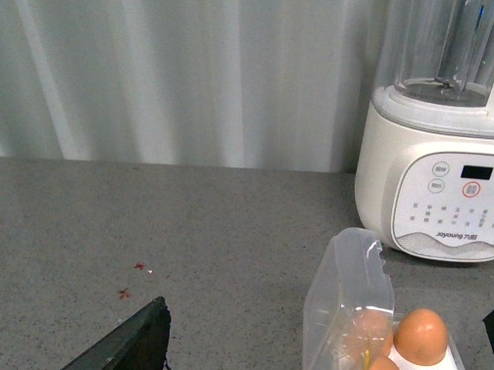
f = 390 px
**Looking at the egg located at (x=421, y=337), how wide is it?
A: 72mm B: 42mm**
B

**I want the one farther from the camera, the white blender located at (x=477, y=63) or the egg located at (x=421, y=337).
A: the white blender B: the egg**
A

